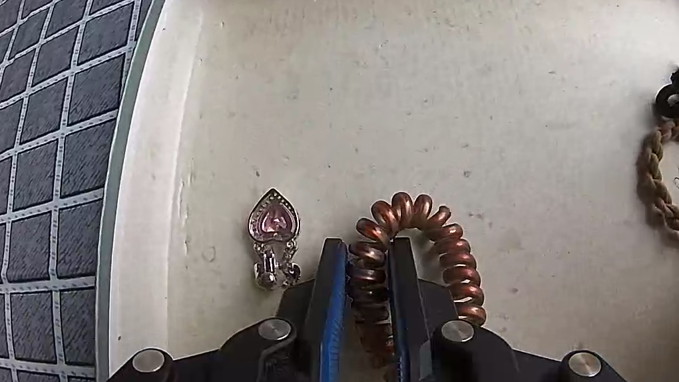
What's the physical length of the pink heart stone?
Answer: around 35 mm
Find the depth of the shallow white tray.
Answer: around 164 mm
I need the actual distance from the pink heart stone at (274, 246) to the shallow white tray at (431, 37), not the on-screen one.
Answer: around 102 mm
